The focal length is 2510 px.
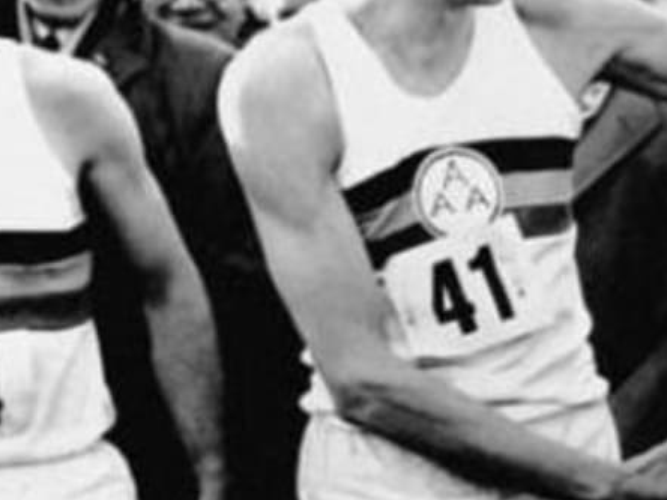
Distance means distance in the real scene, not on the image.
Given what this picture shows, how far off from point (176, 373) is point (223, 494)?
0.84 feet

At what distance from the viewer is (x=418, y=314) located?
4.74 meters

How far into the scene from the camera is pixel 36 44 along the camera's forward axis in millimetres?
6195

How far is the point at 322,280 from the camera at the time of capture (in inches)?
184

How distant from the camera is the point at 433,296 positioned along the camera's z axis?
4.72m

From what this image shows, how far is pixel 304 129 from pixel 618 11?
69 cm

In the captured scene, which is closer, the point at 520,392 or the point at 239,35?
the point at 520,392

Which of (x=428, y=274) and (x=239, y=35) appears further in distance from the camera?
(x=239, y=35)

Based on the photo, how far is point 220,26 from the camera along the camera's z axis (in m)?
7.86

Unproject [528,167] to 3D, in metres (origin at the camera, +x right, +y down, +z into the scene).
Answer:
(0.37, -0.16, 4.74)

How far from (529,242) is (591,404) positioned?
357mm

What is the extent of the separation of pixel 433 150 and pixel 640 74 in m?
0.49

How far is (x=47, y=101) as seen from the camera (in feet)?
15.8

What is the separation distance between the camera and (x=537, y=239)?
15.6ft

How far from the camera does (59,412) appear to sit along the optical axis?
4749 millimetres

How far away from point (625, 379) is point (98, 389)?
1.25 m

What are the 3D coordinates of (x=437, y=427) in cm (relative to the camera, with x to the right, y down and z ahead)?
(19, 33, 466)

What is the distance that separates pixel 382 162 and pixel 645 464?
0.79 meters

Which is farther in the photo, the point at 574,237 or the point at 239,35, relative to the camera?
the point at 239,35

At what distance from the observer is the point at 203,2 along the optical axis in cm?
777

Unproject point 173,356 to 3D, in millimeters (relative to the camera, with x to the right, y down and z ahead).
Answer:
(-312, 208, 4945)
